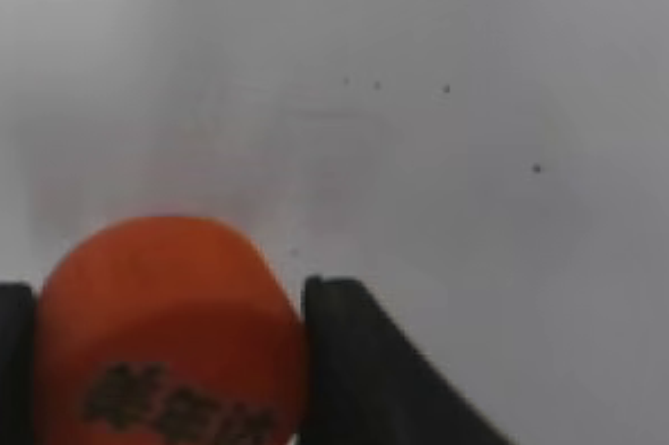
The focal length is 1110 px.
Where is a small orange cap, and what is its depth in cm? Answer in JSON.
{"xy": [170, 364], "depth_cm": 10.4}
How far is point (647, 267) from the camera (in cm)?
13.7
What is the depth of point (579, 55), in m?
0.13
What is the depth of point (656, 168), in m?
0.14
